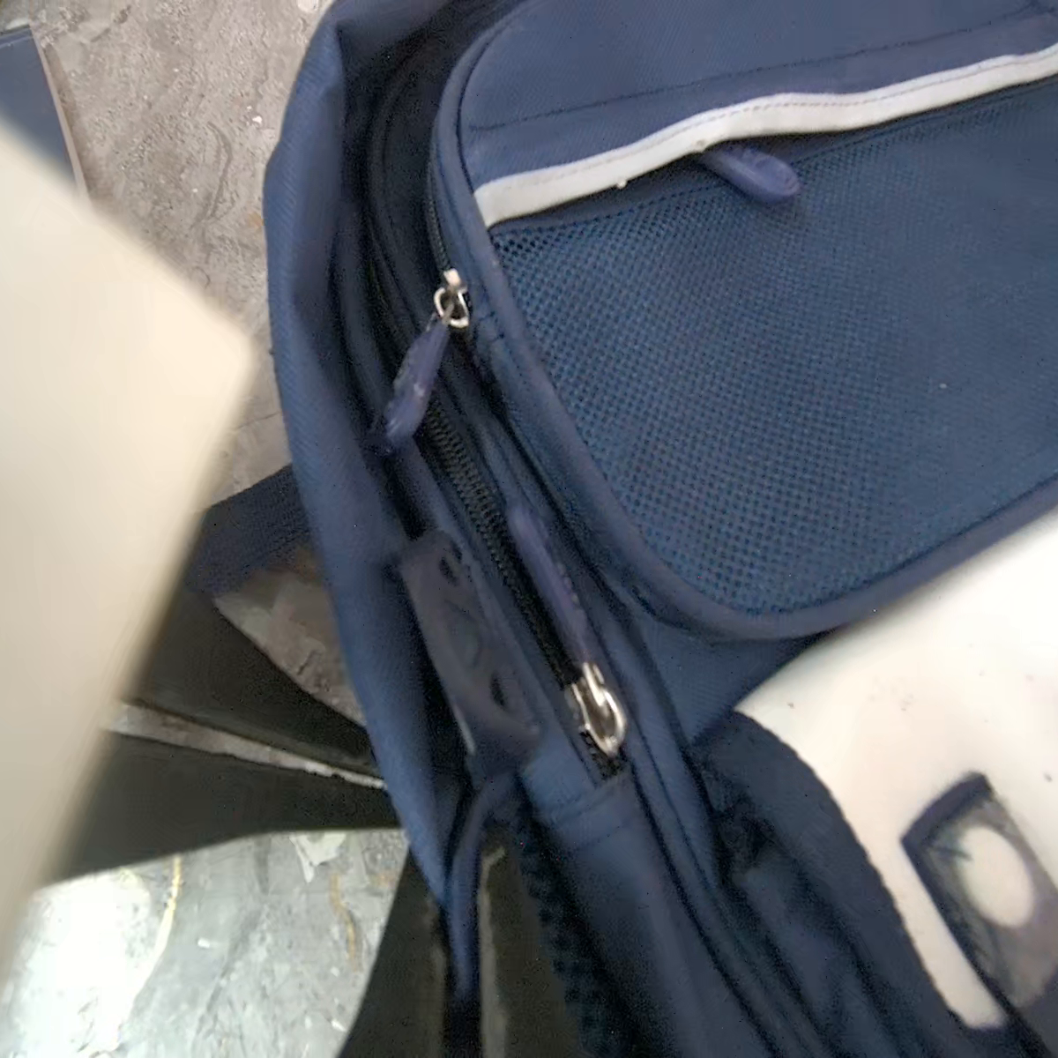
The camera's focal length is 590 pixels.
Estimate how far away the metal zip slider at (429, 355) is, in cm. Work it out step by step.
True size ≈ 3.7 cm
Endpoints: (384, 453), (463, 283)
Apparent size = √((463 − 384)² + (453 − 283)²) = 187 px
Distance from the camera = focal length × true size / apparent size = 590 × 3.7 / 187 = 11.7 cm
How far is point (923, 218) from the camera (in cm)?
15.6
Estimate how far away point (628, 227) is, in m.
0.129
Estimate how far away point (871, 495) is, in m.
0.122
